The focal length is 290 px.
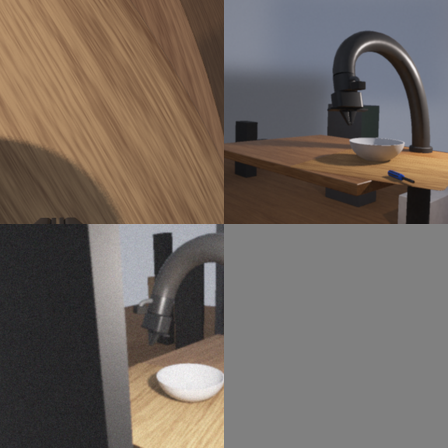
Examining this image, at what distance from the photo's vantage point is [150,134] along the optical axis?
0.767ft

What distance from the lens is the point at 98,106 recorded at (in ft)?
0.743

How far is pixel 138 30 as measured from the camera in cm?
23.8

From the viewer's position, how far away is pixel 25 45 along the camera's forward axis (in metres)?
0.218

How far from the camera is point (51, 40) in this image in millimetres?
222

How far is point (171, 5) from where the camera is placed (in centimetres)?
24.8

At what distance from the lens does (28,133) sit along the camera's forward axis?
214mm

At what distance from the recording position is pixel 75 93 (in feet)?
0.733

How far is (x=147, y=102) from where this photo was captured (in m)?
0.235
